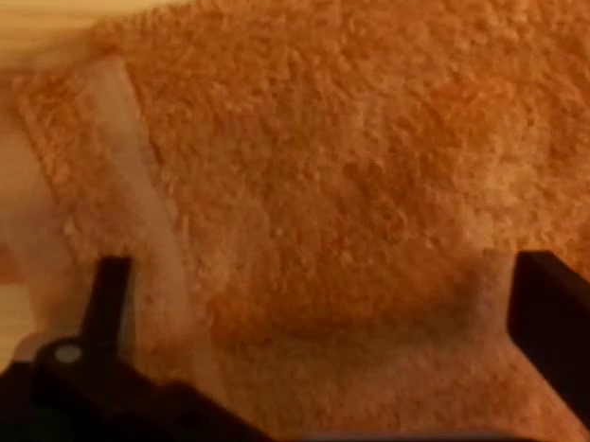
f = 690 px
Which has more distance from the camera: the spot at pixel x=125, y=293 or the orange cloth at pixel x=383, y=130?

orange cloth at pixel x=383, y=130

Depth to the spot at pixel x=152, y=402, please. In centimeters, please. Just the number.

9.5

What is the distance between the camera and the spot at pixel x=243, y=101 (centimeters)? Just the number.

16.5

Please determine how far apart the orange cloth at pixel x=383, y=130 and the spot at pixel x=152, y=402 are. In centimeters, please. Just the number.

10.0

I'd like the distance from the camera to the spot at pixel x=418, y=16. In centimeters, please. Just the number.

17.2

